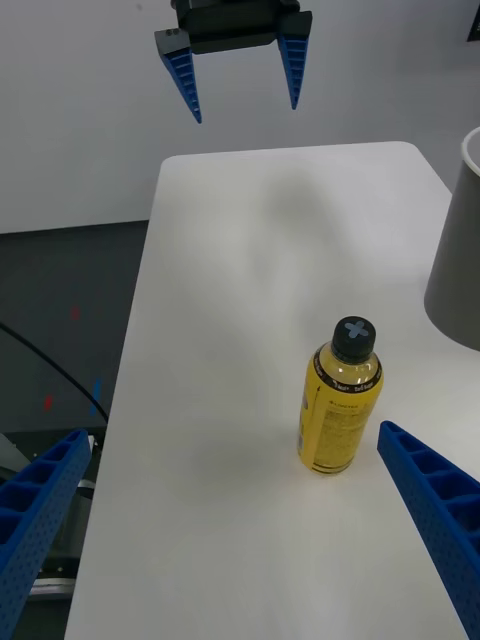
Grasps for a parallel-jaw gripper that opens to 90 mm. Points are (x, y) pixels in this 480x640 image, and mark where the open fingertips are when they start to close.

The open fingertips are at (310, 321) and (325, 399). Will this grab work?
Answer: No

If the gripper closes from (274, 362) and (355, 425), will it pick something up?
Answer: No

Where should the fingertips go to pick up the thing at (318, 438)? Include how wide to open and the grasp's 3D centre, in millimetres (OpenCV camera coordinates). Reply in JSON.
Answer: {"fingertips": [[306, 358], [394, 363]], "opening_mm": 68, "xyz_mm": [89, 30, 307]}

